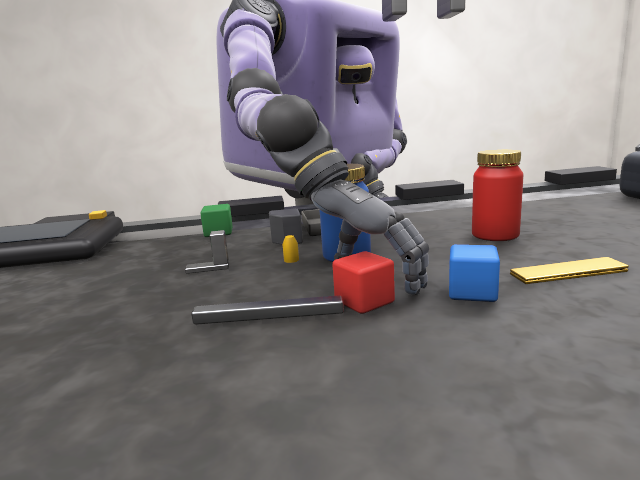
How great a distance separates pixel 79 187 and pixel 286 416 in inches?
142.90

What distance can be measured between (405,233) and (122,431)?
0.319m

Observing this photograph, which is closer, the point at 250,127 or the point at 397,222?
the point at 397,222

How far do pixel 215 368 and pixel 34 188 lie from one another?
366.9 centimetres

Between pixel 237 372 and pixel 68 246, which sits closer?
pixel 237 372

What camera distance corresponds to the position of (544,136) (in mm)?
3823

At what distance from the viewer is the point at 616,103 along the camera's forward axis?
12.571ft

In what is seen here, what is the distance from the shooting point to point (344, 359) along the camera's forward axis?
0.385 metres

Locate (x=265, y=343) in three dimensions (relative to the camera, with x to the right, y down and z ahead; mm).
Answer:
(-52, 98, 421)

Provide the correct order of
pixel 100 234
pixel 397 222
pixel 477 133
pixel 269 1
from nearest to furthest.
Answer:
pixel 397 222, pixel 100 234, pixel 269 1, pixel 477 133

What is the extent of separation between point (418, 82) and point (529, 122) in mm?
1045

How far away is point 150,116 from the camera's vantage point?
3.347 meters

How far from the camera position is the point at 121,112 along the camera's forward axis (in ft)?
10.865

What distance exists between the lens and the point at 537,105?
147.22 inches

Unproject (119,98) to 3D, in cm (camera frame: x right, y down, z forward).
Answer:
(-147.8, -104.3, 328.4)

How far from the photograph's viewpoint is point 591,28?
362.6cm

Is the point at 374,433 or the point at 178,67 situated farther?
the point at 178,67

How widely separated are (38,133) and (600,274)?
374.1 cm

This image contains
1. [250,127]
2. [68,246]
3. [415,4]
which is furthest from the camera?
[415,4]

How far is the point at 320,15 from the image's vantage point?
0.959 metres

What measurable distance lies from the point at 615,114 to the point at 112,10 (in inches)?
162.02

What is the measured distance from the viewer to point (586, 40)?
11.965 feet

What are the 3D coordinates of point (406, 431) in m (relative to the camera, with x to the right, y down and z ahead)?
(0.057, 0.127, 0.296)
